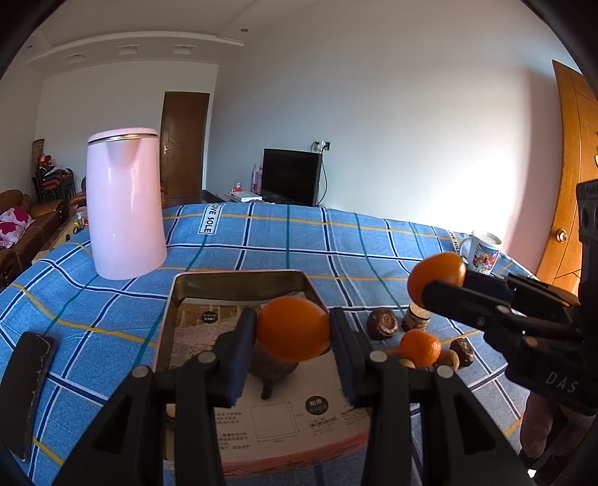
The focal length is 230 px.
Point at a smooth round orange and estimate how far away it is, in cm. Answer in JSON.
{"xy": [293, 328], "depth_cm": 10.4}
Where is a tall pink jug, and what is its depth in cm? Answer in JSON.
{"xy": [123, 166], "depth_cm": 21.8}
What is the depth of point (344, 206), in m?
1.67
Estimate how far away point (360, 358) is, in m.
0.08
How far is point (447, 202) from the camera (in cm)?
105.7
